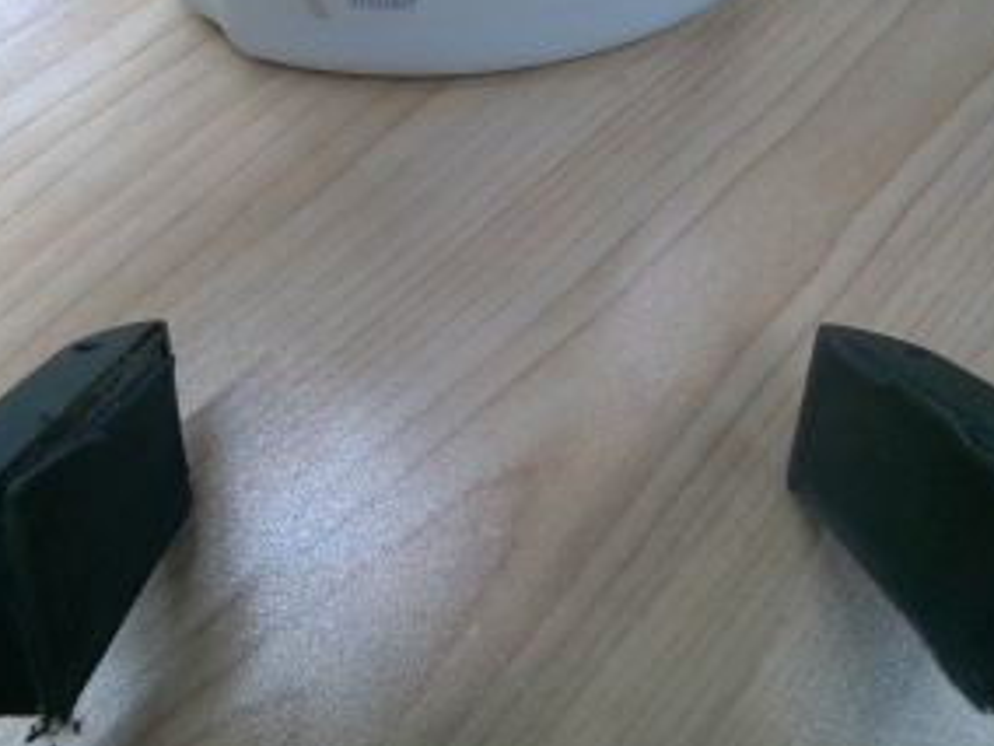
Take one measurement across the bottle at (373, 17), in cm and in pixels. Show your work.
Physical size ≈ 8.6 cm
Opposite edges: (204, 17), (687, 17)
Size in the image = 687 - 204 = 483 px
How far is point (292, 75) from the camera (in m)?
0.132
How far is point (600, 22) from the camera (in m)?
0.129
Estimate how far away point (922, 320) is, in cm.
11.4
